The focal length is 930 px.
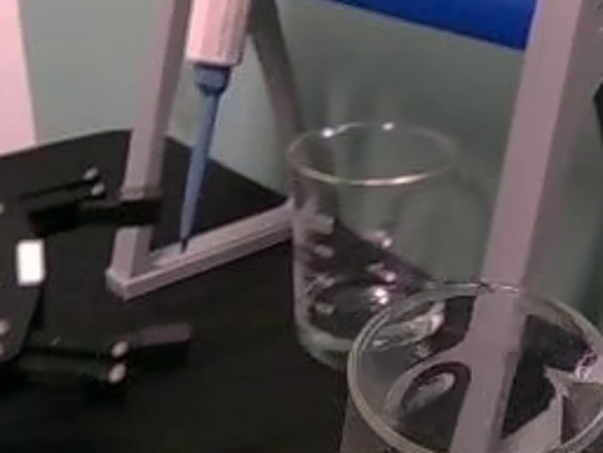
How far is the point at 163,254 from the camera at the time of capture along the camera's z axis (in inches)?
24.95

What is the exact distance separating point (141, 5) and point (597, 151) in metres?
0.512

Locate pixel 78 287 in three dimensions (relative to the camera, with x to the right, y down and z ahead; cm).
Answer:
(-14.0, 3.7, 62.4)

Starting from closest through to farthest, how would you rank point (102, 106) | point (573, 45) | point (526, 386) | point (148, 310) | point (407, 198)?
point (526, 386)
point (573, 45)
point (407, 198)
point (148, 310)
point (102, 106)

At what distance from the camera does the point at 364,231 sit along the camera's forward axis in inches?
19.34

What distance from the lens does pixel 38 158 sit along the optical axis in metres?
0.805

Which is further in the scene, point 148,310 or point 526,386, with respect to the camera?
point 148,310

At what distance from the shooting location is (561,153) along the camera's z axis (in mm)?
366

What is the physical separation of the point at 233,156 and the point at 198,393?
31.8 centimetres

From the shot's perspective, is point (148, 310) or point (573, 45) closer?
point (573, 45)

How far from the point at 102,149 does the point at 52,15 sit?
27.2 centimetres

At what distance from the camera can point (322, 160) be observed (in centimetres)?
54.8

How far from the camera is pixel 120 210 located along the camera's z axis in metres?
0.417

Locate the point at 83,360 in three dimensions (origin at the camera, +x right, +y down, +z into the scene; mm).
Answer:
(-78, 48, 357)

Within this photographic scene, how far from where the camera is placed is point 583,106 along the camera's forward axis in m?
0.366

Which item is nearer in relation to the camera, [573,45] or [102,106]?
[573,45]

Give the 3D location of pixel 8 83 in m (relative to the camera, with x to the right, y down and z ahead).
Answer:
(-0.336, -0.169, 1.118)

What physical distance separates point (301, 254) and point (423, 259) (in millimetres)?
67

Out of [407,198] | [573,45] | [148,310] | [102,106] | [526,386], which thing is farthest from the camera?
[102,106]

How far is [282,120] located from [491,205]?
0.170 meters

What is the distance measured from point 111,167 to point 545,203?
492 mm

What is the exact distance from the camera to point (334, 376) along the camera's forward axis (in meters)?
0.524

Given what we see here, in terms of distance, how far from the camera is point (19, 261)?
373mm
